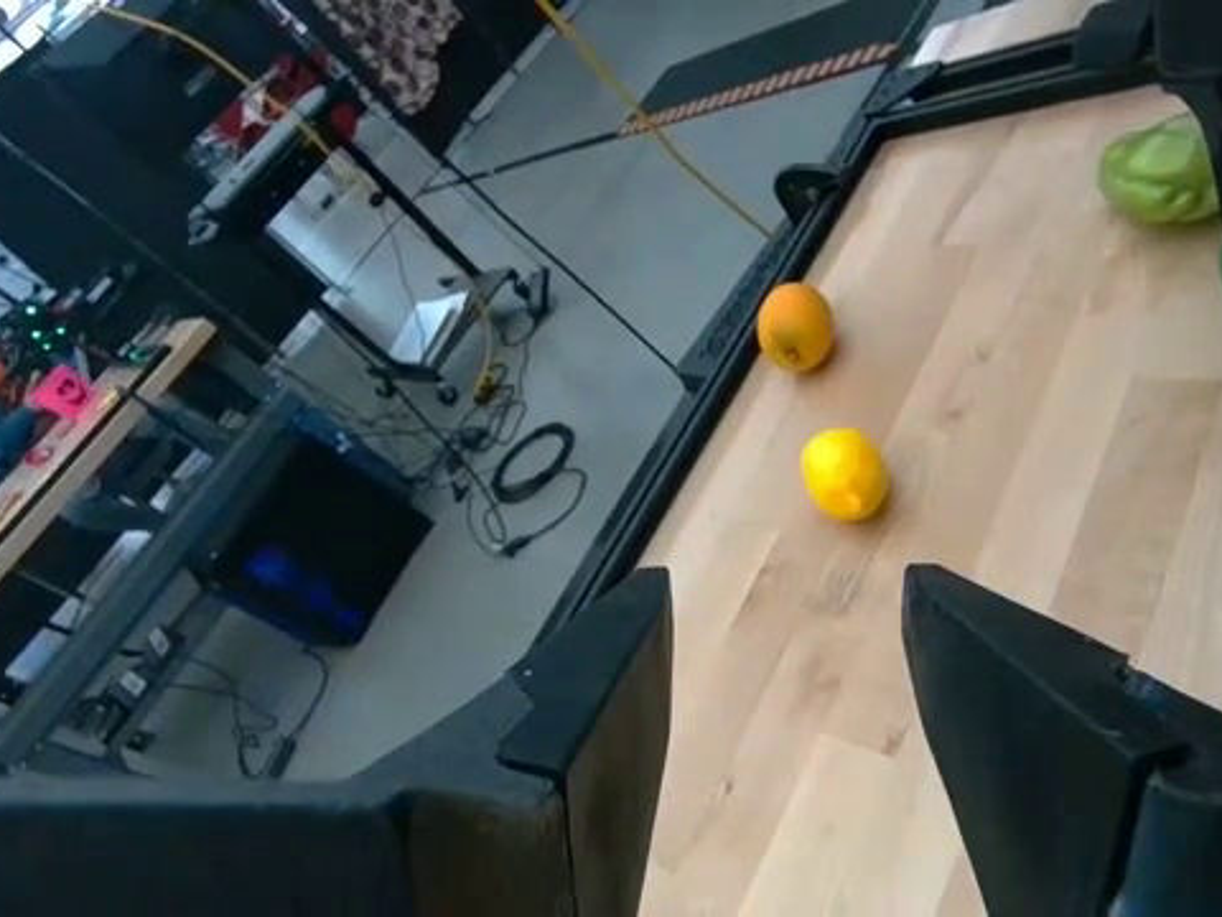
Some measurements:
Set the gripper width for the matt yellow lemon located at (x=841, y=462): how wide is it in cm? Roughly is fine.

5

